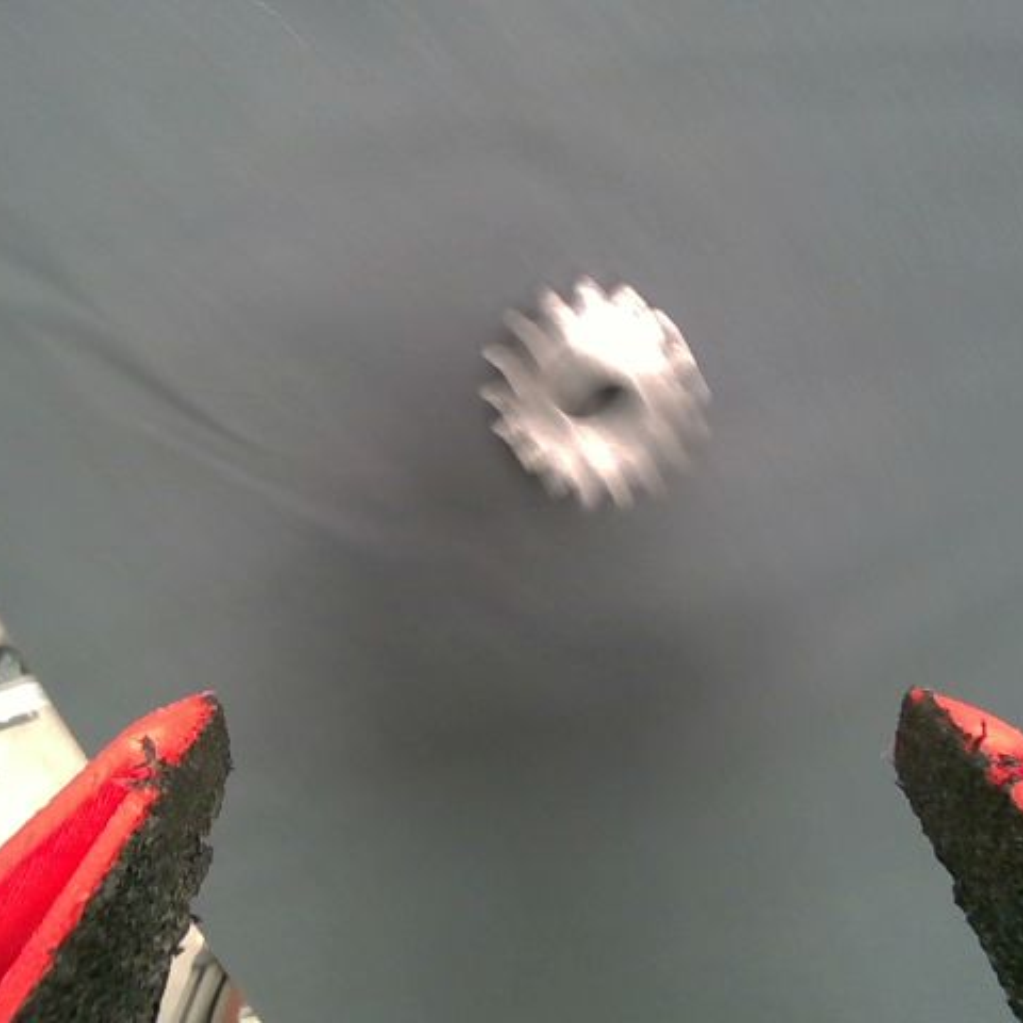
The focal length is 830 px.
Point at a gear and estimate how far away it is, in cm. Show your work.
Location: (597, 395)
Edge pixels: (516, 312), (669, 466)
Apparent size = √((669 - 516)² + (466 - 312)²) = 217 px
Actual size ≈ 4.8 cm
Depth = focal length · actual size / apparent size = 830 · 4.8 / 217 = 18.4 cm
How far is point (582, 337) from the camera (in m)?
0.163
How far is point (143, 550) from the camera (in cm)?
20.5
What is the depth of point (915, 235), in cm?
17.4
